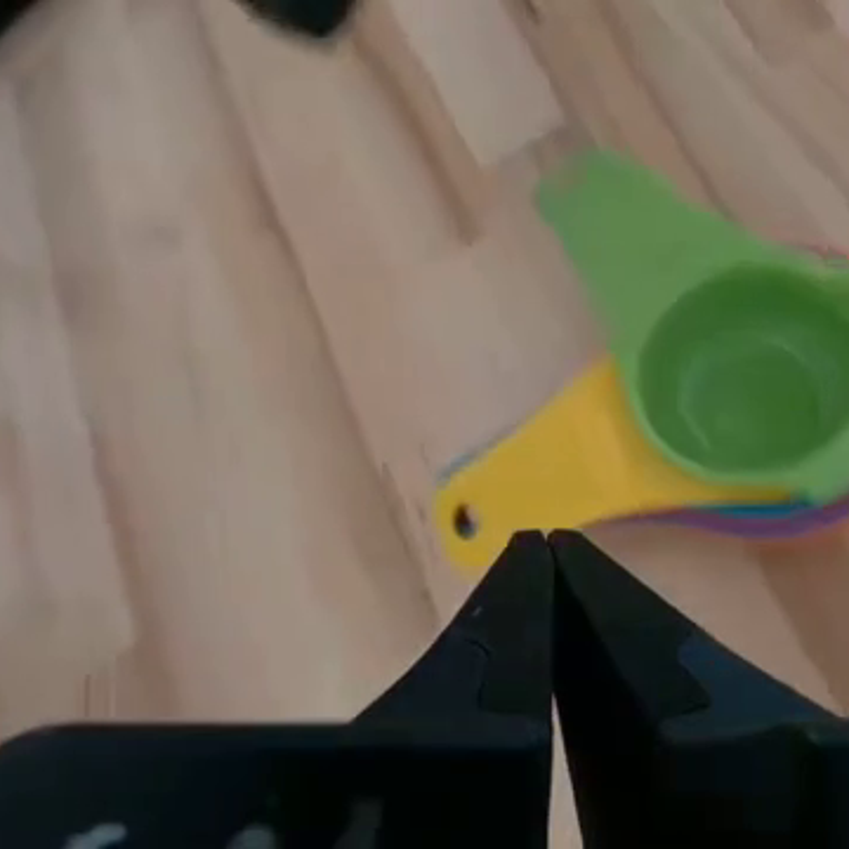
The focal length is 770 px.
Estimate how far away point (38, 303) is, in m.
0.422
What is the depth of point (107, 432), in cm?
37.8
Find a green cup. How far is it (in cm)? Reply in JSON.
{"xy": [736, 317], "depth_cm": 20.8}
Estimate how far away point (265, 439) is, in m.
0.338
